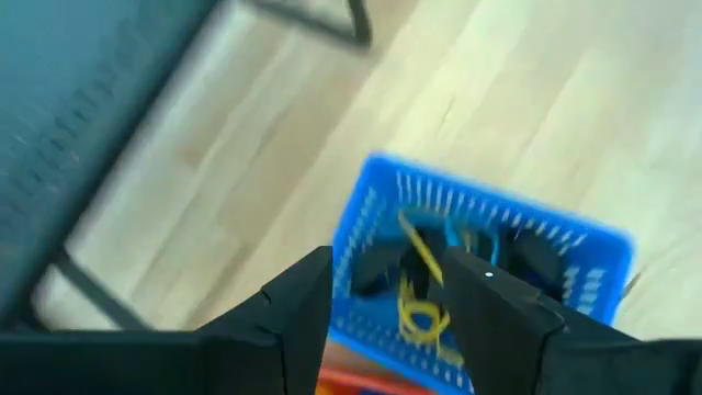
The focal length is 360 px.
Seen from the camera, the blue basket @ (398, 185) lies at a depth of 24 cm.
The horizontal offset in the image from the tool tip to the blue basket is 2 cm to the right.
